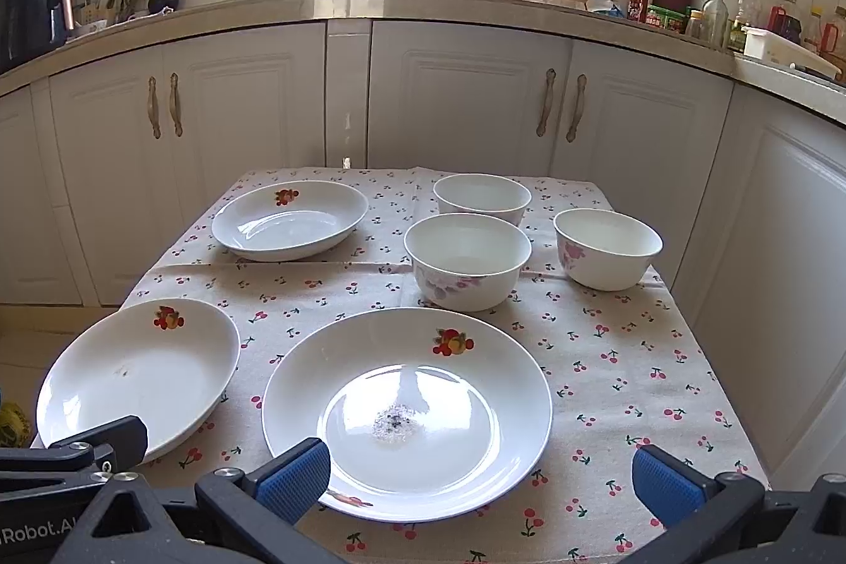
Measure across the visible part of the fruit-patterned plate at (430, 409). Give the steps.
Real size: about 17.9 cm
Edge pixels: (262, 422), (552, 407)
Size in pixels = sqrt((552 - 262)^2 + (422 - 407)^2) = 290 px
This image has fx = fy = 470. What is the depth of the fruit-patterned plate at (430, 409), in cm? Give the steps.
Distance = focal length * real size / size in pixels = 470 * 17.9 / 290 = 29.0 cm
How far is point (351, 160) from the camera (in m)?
0.895
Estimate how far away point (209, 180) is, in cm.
87.5
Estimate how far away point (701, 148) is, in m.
0.913
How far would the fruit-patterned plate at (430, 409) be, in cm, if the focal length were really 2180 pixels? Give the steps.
Distance = focal length * real size / size in pixels = 2180 * 17.9 / 290 = 134.6 cm
